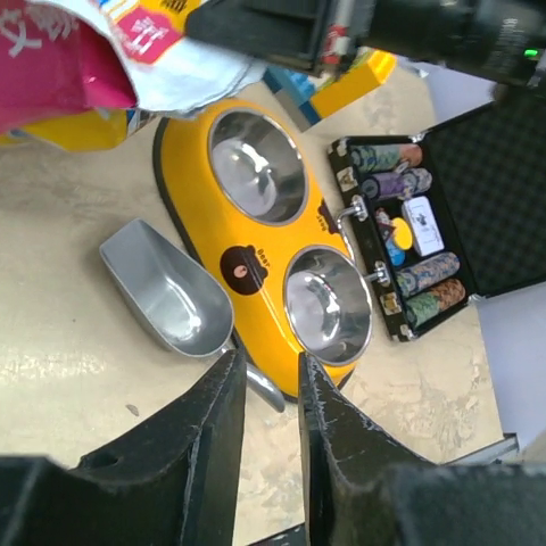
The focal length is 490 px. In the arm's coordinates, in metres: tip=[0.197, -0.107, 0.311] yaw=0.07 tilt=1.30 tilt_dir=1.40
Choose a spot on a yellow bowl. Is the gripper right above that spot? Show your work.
Yellow bowl: pixel (248, 226)
Going straight down, the gripper lands at: (13, 419)
Offset right in the picture ≈ 0.170 m
Offset up in the picture ≈ 0.200 m
Picture right, in the arm's axes = (cos(yaw), sin(yaw)) = (cos(0.07), sin(0.07)) = (0.998, 0.070)
Picture up, in the arm's axes = (-sin(yaw), cos(yaw)) = (-0.070, 0.998)
Move = offset right × picture right + offset up × picture up = 0.170 × (0.998, 0.070) + 0.200 × (-0.070, 0.998) = (0.156, 0.211) m
Goal = tip + move = (0.197, -0.107) + (0.156, 0.211) = (0.353, 0.104) m
Length of the move = √(0.156² + 0.211²) = 0.262 m
Lined up (within 0.02 m)? 0.262 ≥ 0.02, so no
